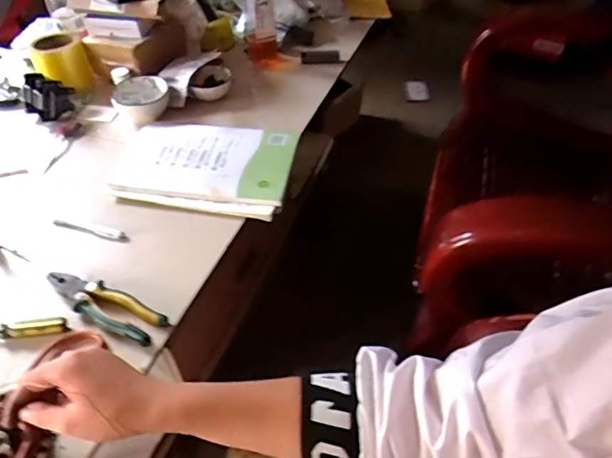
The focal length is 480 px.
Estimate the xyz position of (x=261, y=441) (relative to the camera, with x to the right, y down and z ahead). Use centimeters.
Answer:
(-3.8, 18.1, 41.2)

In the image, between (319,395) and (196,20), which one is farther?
(196,20)

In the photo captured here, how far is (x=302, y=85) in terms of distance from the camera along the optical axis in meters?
1.071

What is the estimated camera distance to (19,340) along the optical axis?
616 millimetres

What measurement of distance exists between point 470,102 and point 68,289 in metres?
1.032

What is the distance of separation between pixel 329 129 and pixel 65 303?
3.547 feet

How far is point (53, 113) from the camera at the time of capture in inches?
37.00

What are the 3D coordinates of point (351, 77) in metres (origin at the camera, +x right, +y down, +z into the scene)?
(0.156, -0.513, 1.643)

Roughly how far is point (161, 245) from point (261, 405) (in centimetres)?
39.6

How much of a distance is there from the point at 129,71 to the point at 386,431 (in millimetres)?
885

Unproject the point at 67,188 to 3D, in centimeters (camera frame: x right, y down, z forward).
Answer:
(-40.2, -6.9, 81.6)

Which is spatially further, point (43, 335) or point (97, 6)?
point (97, 6)

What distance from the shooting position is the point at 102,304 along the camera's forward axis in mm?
643

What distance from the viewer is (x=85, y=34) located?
102.7cm

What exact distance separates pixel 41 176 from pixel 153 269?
0.996 ft

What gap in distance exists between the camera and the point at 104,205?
786 mm

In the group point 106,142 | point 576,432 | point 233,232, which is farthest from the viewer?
point 106,142

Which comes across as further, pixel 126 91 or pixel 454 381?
pixel 126 91

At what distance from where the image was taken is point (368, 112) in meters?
1.709

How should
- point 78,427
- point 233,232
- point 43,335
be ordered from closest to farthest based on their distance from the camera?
point 78,427 → point 43,335 → point 233,232

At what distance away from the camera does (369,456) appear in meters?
0.387

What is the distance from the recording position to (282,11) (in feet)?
3.940

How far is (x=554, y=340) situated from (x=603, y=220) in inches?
14.64
